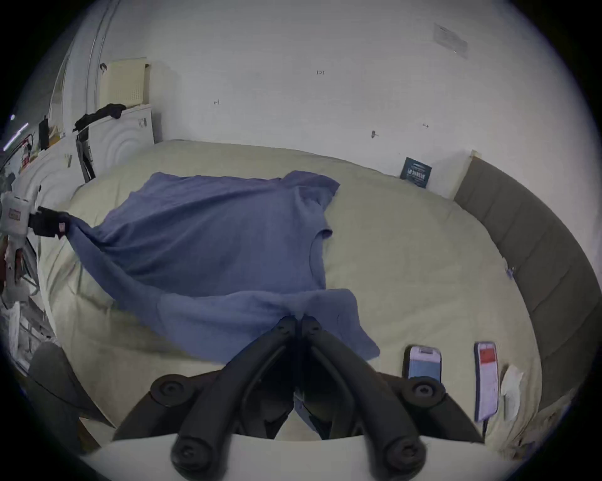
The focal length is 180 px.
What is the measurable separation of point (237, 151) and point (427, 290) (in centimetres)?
92.6

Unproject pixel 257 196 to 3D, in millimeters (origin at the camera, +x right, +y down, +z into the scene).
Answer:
(-106, -108, 414)

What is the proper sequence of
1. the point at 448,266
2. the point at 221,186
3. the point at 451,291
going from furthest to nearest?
1. the point at 221,186
2. the point at 448,266
3. the point at 451,291

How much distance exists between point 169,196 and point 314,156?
706mm

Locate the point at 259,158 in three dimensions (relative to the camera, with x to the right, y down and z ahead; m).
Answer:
(-0.179, -0.353, 0.701)

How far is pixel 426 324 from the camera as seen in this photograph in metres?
0.23

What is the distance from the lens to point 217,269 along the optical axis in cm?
25.8

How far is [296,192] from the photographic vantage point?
425 mm

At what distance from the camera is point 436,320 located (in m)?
0.23

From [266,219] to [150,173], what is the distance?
587mm

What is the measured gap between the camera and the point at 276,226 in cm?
34.3

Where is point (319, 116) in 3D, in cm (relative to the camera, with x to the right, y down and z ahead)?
(9.6, -66.9, 80.9)

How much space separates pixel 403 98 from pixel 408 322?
1016 mm

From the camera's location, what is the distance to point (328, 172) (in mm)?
664

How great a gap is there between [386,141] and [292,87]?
0.59 metres

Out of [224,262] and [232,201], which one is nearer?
[224,262]

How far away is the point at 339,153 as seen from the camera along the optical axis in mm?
909

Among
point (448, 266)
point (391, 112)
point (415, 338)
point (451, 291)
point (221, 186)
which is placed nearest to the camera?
point (415, 338)

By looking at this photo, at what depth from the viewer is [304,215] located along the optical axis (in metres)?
0.36

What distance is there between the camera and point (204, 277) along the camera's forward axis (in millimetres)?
244

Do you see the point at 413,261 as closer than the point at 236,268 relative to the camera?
No

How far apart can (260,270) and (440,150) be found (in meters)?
1.12

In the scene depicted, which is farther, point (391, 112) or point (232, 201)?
point (391, 112)
